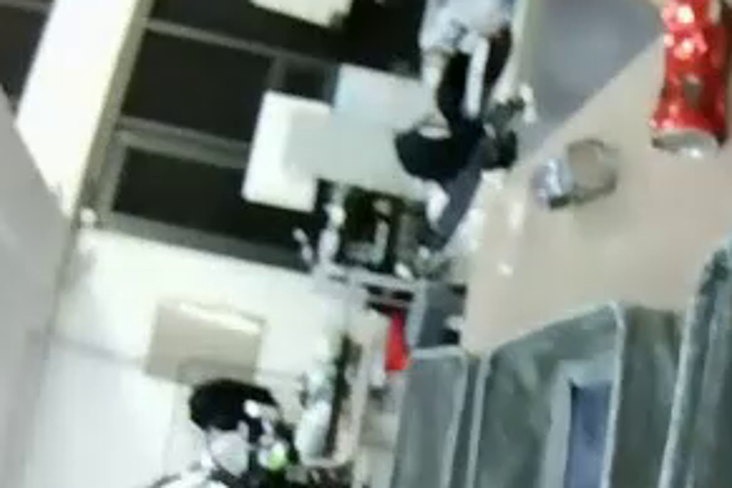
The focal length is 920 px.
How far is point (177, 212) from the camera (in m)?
5.116
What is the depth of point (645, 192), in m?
0.791
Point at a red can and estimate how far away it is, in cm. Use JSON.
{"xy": [695, 66], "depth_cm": 66.7}
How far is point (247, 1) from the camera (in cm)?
504.8
